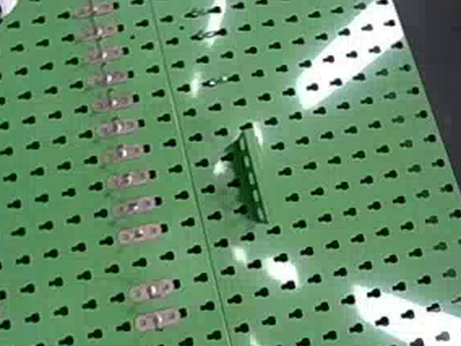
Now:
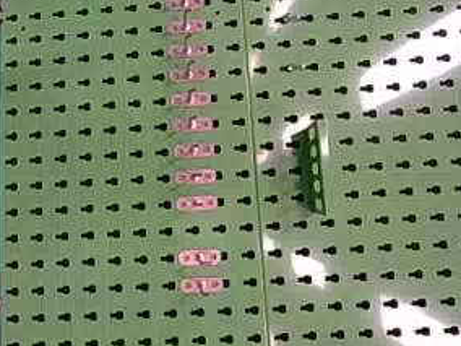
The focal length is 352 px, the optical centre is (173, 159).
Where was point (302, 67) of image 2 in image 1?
[224, 80]
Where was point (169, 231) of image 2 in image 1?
[115, 268]
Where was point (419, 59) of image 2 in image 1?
[331, 58]
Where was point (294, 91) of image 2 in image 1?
[220, 105]
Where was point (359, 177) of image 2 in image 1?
[296, 180]
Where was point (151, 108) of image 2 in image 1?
[78, 142]
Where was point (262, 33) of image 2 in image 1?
[179, 52]
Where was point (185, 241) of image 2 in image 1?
[134, 275]
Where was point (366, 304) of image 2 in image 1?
[324, 306]
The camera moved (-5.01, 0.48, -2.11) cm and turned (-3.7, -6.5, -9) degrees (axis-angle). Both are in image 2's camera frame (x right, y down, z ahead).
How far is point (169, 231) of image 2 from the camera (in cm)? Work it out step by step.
In image 1: (115, 268)
Lens distortion: small
Corrected for the turn = (115, 268) rotated by (3.7, 6.5, 9) degrees = (142, 235)
Shift in x = 142 - 169 = -27 px
Pixels from centre = 142 - 173 = -31 px
Depth = (focal length × move right - pixels from centre × move ahead) / shift = (352 × (-5.01) - (-31) × (-2.11)) / (-27) = (-1763.52 - 65.41) / (-27) = -1828.93 / (-27) = 67.7 cm
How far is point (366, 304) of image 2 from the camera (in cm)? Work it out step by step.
In image 1: (324, 306)
Lens distortion: small
Corrected for the turn = (324, 306) rotated by (3.7, 6.5, 9) degrees = (344, 312)
Shift in x = 344 - 366 = -22 px
Pixels from centre = 344 - 173 = 171 px
Depth = (focal length × move right - pixels from centre × move ahead) / shift = (352 × (-5.01) - 171 × (-2.11)) / (-22) = (-1763.52 - (-360.81)) / (-22) = -1402.71 / (-22) = 63.8 cm
